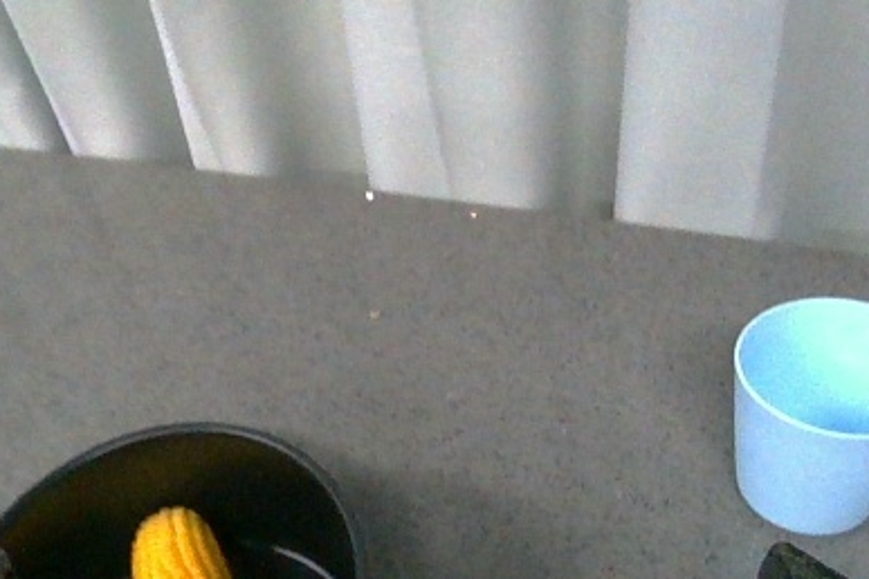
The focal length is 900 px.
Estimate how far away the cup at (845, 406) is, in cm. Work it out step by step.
Physical span: about 9.8 cm
Edges: (845, 299), (845, 530)
Apparent span = 530 - 299 = 231 px
Depth = focal length * physical span / apparent span = 900 * 9.8 / 231 = 38.2 cm
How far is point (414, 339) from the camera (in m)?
0.529
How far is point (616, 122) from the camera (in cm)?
55.3
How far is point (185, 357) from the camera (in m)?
0.558
